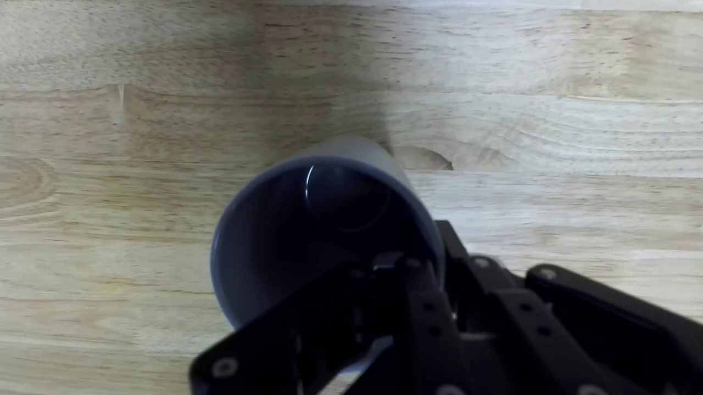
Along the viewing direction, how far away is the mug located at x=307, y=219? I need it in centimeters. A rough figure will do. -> Close to 26 centimeters.
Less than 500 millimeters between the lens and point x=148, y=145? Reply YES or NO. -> YES
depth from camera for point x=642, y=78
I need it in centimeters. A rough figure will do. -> About 26 centimeters from the camera.
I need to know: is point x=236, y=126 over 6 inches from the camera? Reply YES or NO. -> YES
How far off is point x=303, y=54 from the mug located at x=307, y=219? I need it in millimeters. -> About 107 millimeters apart.
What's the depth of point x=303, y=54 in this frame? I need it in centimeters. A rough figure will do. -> 26 centimeters, roughly.
